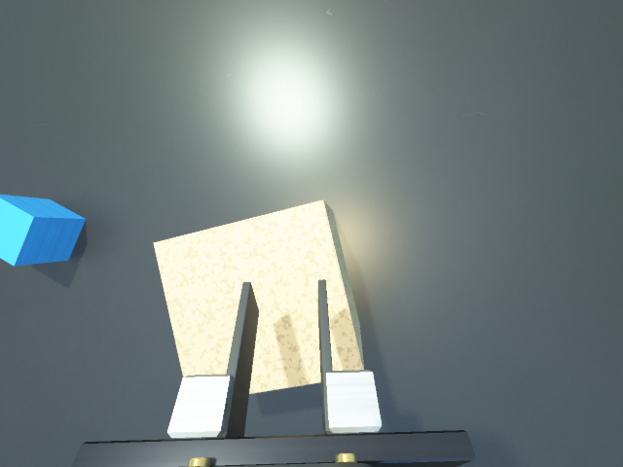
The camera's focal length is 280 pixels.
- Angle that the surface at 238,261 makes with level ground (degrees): 0°
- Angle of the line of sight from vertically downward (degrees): 8°
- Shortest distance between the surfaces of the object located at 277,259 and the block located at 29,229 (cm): 12.0 cm
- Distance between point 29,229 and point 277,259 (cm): 19.4 cm
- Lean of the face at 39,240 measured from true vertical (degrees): 0°
